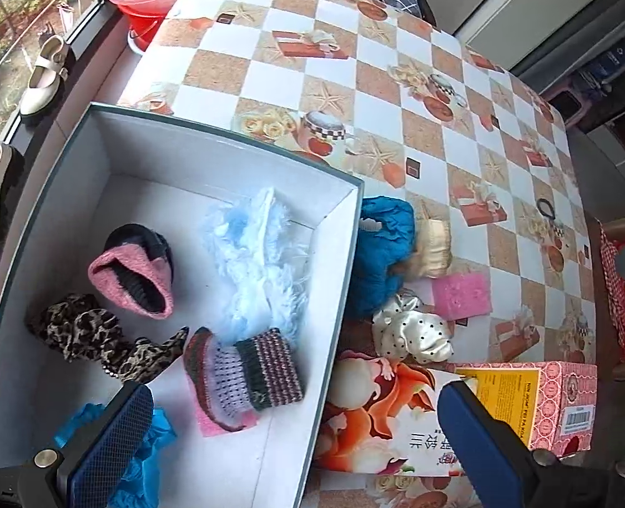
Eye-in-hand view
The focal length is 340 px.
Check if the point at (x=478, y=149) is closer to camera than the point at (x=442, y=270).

No

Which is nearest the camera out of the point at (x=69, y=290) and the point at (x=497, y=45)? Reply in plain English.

Looks like the point at (x=69, y=290).

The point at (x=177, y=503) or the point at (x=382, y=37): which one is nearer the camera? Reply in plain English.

Should be the point at (x=177, y=503).

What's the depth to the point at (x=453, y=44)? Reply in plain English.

About 19.4 inches.

